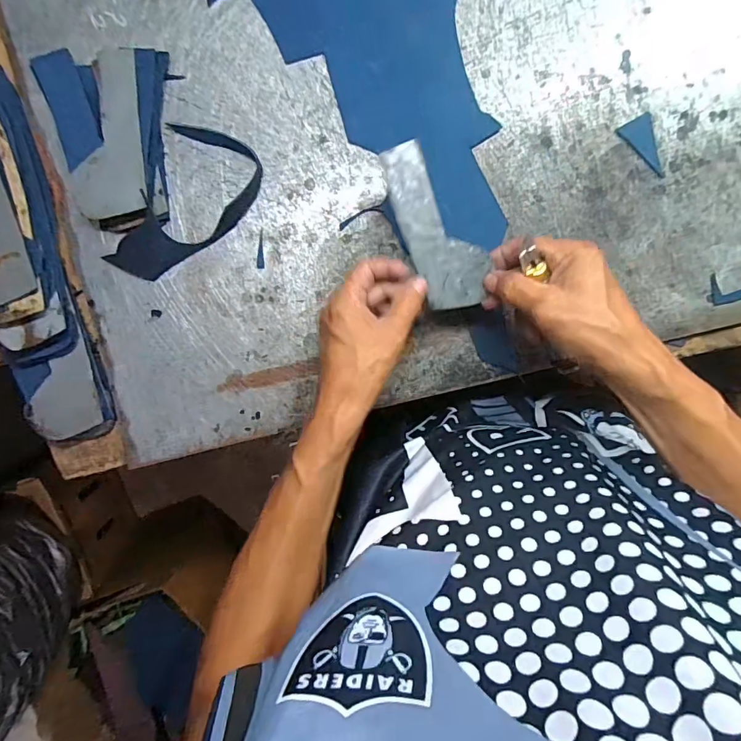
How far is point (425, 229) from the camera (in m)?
0.362
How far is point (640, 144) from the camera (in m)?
0.406
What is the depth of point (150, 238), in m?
0.401
